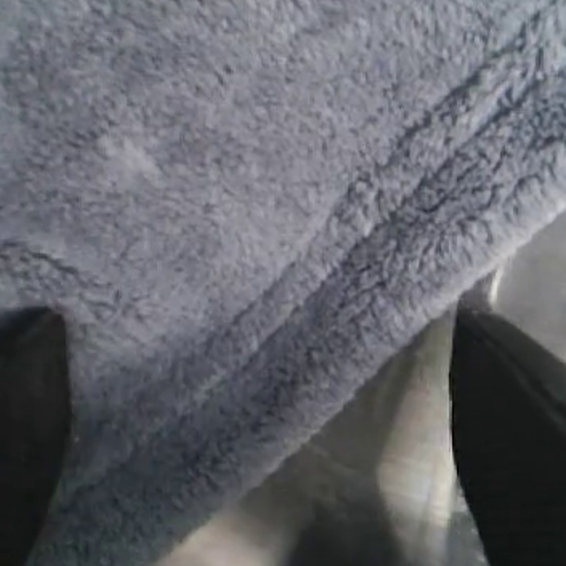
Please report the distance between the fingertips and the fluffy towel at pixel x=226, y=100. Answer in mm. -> approx. 47 millimeters
